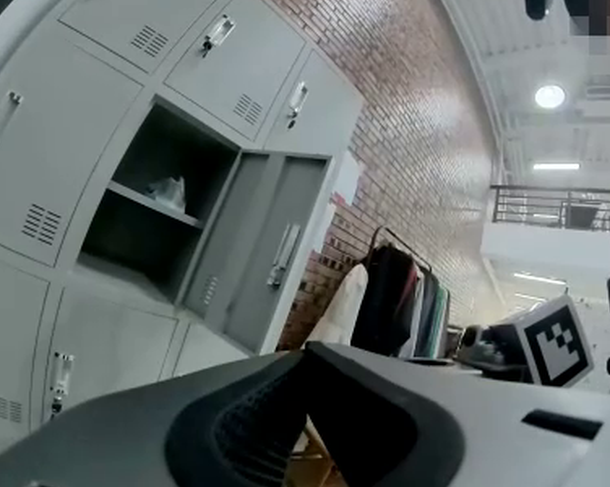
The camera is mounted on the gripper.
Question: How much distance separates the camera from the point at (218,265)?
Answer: 53.0 centimetres.

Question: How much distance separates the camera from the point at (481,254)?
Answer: 382.5 centimetres.

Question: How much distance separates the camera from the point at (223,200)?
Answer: 57.7 centimetres.

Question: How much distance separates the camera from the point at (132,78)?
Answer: 39.2 centimetres.

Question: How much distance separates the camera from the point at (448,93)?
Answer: 240.6 centimetres.

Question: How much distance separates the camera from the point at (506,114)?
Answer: 367.8 centimetres.

